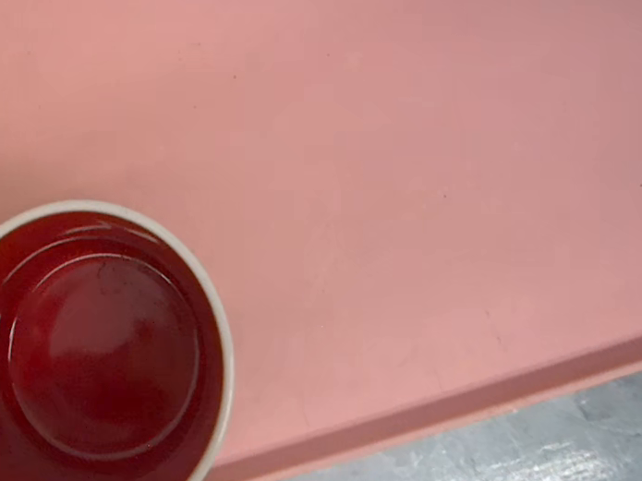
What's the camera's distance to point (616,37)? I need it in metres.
0.298

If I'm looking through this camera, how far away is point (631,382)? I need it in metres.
0.283

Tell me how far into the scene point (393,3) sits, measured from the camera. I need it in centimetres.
27.9

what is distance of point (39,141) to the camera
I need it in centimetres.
23.6

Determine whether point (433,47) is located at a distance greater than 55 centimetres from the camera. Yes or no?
no

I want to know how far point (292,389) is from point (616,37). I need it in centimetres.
18.3

